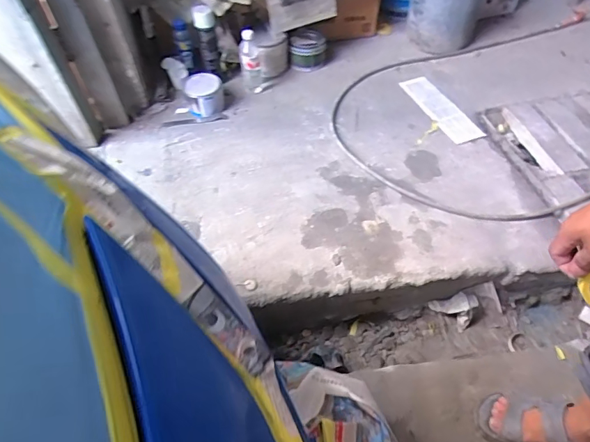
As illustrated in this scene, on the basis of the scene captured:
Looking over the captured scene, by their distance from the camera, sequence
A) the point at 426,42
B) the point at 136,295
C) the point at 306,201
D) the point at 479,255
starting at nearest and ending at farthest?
1. the point at 136,295
2. the point at 479,255
3. the point at 306,201
4. the point at 426,42

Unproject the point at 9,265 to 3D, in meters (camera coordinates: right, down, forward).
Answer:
(-0.188, 0.030, 0.298)

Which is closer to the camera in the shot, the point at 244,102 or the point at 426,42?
the point at 244,102

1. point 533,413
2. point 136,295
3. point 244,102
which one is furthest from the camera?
point 244,102

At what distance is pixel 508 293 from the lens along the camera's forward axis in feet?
4.125

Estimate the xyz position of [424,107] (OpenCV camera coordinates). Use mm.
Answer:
(518, -452, 1711)

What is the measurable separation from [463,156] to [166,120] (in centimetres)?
108.9

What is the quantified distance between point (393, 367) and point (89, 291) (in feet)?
2.682

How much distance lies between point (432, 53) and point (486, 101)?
41.1 centimetres

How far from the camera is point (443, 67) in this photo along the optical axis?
1.928 metres

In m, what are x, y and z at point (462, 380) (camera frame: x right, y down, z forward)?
(0.380, 0.362, 0.959)

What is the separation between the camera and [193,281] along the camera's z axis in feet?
1.405

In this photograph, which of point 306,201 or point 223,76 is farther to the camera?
point 223,76

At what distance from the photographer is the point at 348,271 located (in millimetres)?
1184

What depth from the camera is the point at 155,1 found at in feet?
5.219

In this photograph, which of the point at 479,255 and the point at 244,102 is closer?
the point at 479,255

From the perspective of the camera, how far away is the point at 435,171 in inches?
59.53

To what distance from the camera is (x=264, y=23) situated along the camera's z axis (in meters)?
1.845

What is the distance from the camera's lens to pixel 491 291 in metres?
1.234

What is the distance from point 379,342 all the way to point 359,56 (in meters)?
1.322

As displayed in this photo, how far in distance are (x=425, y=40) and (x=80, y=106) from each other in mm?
1474

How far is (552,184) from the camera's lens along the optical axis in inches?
54.92

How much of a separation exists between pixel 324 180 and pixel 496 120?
77.3 centimetres
